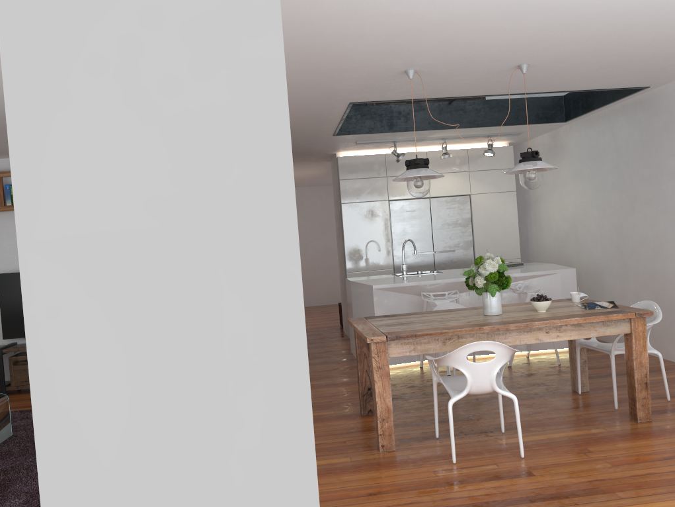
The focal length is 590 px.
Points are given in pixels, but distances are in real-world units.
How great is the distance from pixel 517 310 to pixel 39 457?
11.2 ft

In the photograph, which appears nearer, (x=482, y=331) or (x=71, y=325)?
(x=71, y=325)

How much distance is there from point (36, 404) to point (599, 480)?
2725 millimetres

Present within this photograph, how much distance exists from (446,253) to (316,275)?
484 cm

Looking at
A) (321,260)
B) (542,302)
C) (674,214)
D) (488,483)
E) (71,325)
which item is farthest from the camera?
(321,260)

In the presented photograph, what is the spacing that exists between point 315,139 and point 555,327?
12.2 ft

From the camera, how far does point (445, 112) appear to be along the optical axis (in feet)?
21.7

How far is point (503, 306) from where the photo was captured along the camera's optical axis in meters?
4.58

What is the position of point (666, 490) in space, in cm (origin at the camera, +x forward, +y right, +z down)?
(290, 163, 117)

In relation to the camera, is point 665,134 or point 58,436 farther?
point 665,134

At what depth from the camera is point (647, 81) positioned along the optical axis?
505cm

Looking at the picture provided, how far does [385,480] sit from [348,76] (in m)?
2.68

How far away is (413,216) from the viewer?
25.7 feet

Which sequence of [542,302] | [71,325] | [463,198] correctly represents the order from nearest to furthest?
[71,325] → [542,302] → [463,198]

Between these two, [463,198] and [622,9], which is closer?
[622,9]

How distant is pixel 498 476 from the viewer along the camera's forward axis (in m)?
3.21

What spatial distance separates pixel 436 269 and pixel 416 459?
454 cm

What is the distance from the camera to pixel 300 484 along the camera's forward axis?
5.72 ft

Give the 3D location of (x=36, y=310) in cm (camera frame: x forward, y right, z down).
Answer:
(166, -85, 16)

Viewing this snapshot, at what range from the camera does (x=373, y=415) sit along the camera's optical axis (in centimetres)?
445

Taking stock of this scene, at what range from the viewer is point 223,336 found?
5.62ft

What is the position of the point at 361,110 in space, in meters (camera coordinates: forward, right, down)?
(6.50, 0.26, -1.58)

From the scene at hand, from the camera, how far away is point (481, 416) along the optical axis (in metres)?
4.24
